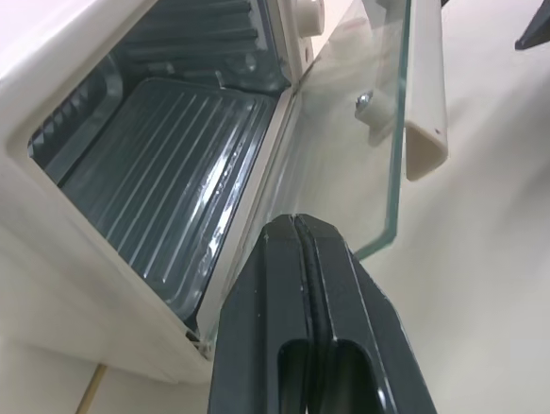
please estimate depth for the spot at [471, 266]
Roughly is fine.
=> 22 cm
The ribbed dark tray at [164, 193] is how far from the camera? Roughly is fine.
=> 28 cm
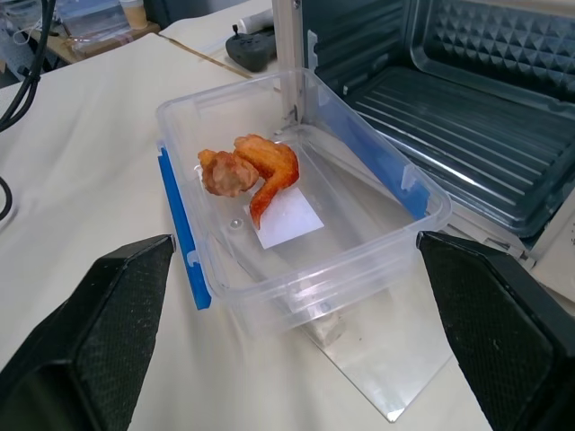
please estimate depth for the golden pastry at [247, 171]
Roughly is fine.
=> 29 cm
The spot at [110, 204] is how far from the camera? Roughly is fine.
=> 36 cm
